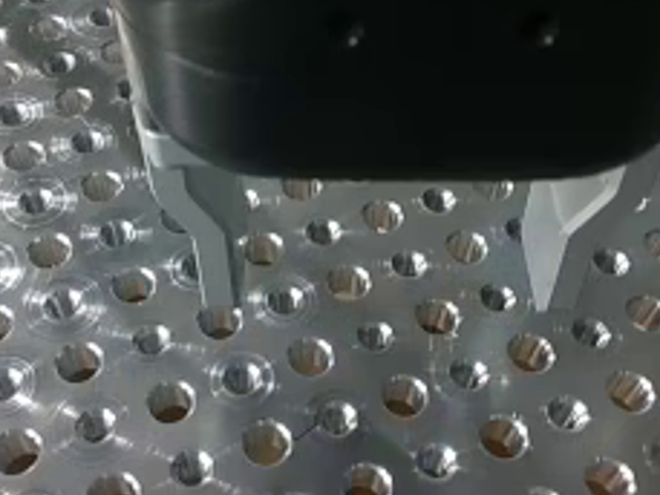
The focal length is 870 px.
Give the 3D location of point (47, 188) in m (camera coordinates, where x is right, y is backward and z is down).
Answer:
(-0.063, -0.195, -0.013)

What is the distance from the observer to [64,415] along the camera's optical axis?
16.3 cm

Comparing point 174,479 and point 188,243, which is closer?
point 174,479

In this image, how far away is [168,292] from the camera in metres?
0.181

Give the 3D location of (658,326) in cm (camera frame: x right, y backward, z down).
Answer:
(6.9, -18.4, 1.7)

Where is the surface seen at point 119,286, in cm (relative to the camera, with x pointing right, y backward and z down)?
(-4.4, -18.3, 0.8)

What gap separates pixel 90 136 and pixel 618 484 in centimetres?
13.7

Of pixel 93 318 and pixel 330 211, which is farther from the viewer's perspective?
pixel 330 211

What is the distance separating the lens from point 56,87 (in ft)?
0.699

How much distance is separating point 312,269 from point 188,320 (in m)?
0.028

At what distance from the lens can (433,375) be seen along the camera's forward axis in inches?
6.81

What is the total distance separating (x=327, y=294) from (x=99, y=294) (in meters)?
0.047

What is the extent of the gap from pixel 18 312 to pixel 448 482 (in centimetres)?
9.0

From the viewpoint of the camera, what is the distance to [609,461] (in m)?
0.165

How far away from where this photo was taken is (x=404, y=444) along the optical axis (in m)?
0.164

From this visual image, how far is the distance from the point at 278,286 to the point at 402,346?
1.13 inches

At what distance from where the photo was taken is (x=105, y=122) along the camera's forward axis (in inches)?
8.17

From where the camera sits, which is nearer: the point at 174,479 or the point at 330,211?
the point at 174,479

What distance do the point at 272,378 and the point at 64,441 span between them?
0.040 m

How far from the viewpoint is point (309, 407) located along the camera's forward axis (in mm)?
167

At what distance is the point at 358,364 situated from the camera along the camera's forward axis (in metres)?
0.173
